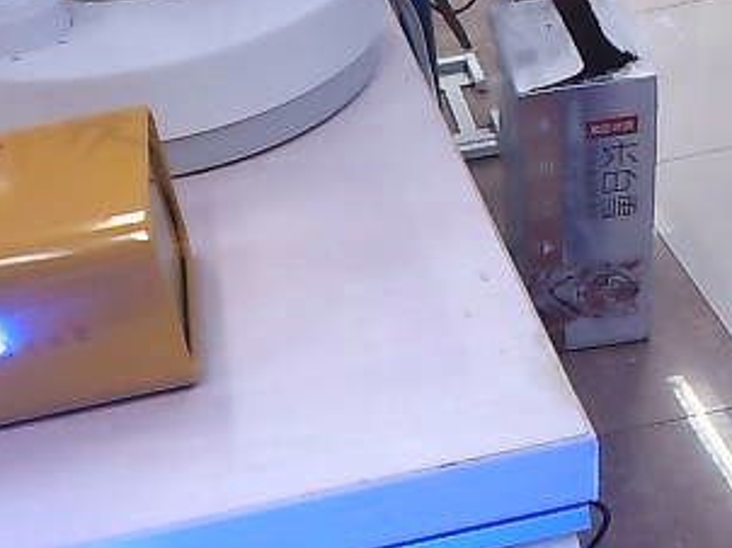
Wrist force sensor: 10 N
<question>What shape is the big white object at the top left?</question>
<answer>It has a rounded, disc-like shape.</answer>
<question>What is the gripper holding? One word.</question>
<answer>Nothing</answer>
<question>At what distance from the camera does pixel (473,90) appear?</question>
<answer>203.8 centimeters</answer>
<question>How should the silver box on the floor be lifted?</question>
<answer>Keep it upright and support its base.</answer>
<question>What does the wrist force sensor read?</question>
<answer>The wrist force sensor reads 10 N.</answer>
